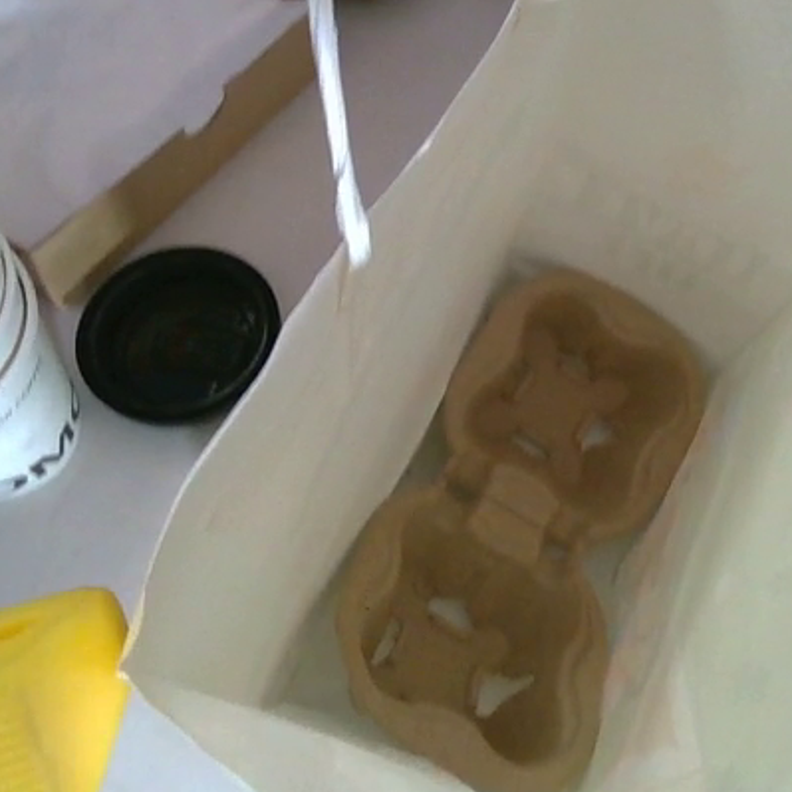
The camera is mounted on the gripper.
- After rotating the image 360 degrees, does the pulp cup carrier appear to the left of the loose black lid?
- No
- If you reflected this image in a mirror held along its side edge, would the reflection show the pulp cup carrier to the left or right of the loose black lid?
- Left
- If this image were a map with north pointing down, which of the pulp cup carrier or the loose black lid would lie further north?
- The pulp cup carrier
